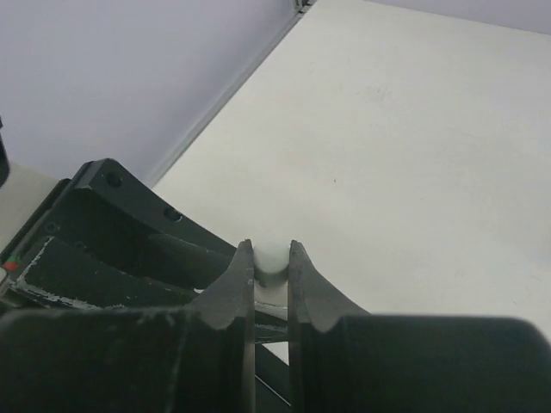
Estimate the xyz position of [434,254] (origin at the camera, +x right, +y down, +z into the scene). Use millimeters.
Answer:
(220, 61, 467)

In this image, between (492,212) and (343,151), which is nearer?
(492,212)

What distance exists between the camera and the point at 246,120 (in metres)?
0.665

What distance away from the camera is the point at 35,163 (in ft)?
1.706

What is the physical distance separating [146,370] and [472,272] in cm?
50.0

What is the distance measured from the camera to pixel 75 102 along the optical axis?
0.525 metres

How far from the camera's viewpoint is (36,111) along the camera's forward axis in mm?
491

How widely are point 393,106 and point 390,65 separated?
10.3cm

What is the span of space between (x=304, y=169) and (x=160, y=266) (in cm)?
41.9

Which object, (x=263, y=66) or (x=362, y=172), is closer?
(x=362, y=172)

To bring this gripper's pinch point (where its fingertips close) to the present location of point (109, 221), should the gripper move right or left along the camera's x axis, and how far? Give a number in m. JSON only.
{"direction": "left", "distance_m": 0.083}

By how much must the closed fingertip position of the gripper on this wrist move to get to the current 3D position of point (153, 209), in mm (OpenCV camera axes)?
(-61, -18, 22)

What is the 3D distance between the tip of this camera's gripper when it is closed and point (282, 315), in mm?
36

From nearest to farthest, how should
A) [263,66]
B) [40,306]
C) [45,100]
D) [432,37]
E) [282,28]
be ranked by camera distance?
[40,306]
[45,100]
[432,37]
[263,66]
[282,28]

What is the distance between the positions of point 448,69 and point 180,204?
0.545 metres

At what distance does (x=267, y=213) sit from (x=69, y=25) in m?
0.402

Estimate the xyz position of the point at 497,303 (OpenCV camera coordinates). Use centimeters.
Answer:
(28.0, 11.7, 42.2)

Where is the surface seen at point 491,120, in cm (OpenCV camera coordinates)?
(34.8, -14.7, 53.9)

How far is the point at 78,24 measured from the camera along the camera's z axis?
48.9 cm

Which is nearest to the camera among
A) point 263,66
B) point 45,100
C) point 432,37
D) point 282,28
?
point 45,100

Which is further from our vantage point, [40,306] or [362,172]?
[362,172]

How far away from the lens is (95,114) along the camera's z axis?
1.821ft

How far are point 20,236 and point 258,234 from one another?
41.0 cm

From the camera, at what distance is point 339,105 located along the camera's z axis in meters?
0.626

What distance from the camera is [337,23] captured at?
2.399ft

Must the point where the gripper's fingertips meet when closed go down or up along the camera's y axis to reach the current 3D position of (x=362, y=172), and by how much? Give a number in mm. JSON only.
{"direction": "up", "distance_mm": 81}

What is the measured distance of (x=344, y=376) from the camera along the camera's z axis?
0.040 m
